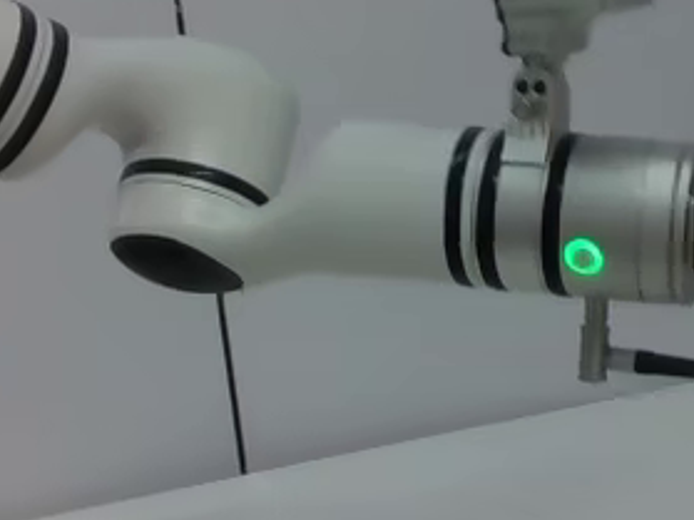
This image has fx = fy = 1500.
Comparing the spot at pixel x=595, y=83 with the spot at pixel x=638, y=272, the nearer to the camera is the spot at pixel x=638, y=272.
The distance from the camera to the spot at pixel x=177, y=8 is 0.87 m.
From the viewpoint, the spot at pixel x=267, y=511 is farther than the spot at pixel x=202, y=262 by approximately 0.27 m.
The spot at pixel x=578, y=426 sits 0.91 m from the camera.
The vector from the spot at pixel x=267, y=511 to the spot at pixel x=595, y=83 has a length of 0.33 m.
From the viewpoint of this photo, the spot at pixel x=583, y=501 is 0.78 m away.
